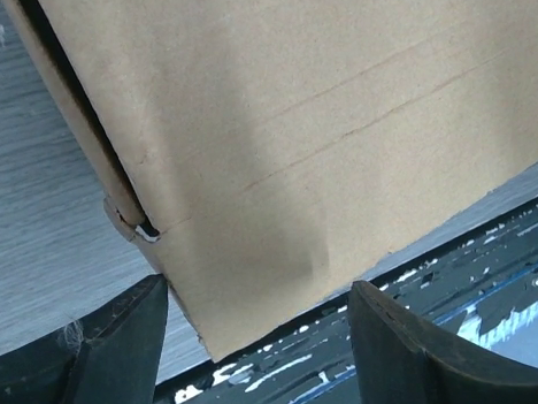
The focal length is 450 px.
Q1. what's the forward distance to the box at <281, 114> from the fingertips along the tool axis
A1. 2.8 cm from the fingertips.

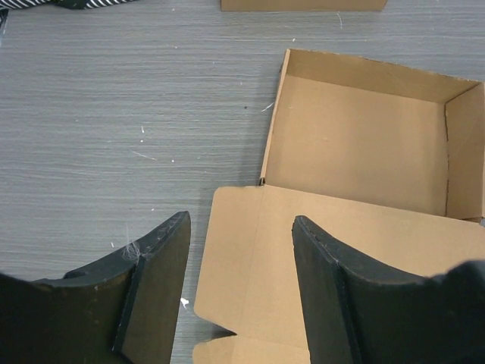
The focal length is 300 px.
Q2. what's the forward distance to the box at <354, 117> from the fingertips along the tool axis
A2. 26.8 cm from the fingertips.

